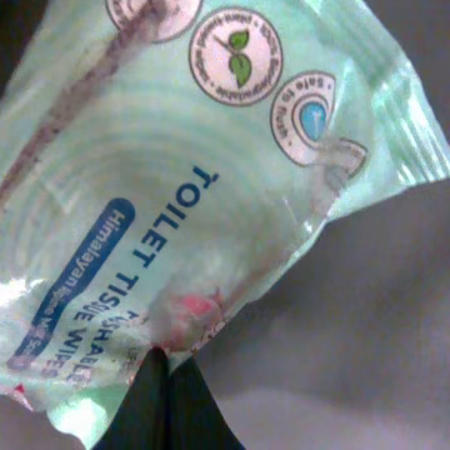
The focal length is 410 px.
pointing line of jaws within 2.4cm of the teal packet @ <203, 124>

no

